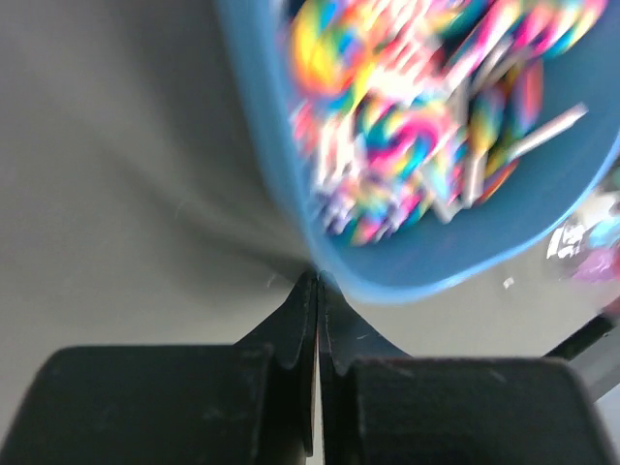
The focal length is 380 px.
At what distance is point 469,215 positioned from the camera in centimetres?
13.2

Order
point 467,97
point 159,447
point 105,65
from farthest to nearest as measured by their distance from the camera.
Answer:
point 467,97 → point 105,65 → point 159,447

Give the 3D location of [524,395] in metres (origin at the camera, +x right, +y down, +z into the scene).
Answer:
(0.017, 0.014, 0.031)

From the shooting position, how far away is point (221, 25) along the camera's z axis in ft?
0.311

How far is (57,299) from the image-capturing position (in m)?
0.116

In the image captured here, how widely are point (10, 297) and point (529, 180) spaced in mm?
168

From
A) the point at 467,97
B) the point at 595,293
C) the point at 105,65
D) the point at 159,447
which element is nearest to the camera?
the point at 159,447

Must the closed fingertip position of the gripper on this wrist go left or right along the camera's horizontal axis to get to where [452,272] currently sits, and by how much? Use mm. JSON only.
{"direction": "right", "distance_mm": 43}

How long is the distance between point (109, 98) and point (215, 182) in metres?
0.036

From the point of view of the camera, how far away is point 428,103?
106 millimetres

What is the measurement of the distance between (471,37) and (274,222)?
0.081 metres

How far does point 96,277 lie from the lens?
0.117 m

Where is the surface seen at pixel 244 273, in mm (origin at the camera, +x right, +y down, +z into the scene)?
(-26, 15, 138)

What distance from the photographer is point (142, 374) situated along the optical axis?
0.033 meters

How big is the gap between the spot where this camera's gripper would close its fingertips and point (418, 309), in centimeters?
7.0

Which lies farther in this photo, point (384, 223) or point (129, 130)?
point (384, 223)

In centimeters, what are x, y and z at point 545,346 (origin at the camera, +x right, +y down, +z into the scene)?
(17.4, 8.5, 28.3)

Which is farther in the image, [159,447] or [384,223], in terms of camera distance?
[384,223]

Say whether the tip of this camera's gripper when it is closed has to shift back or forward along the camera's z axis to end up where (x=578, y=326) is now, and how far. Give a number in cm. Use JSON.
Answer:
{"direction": "forward", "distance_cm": 13.8}

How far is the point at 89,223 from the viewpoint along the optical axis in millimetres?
107

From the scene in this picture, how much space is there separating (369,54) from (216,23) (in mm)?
39

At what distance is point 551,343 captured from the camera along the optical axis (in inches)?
11.20

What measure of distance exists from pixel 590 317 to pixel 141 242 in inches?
12.61

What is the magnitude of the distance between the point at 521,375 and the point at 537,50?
11.1 centimetres

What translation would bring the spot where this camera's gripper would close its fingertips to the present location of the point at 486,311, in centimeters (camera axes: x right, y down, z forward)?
(10.0, 2.7, 7.1)

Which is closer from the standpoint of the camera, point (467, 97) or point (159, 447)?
point (159, 447)

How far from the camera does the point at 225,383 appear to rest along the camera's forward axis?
3.2 centimetres
